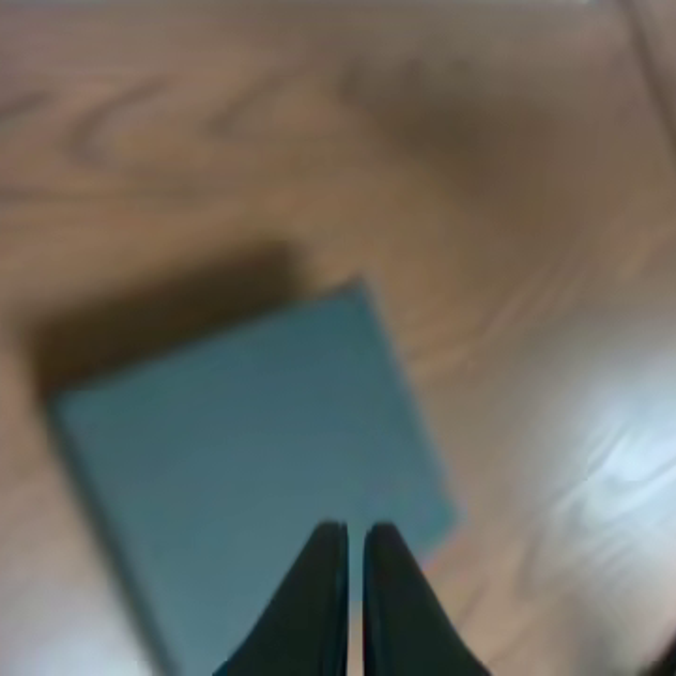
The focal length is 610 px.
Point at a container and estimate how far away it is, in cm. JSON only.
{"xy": [245, 472], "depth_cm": 33.7}
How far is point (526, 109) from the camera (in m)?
0.672
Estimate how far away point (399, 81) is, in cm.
57.3
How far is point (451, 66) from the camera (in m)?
0.616
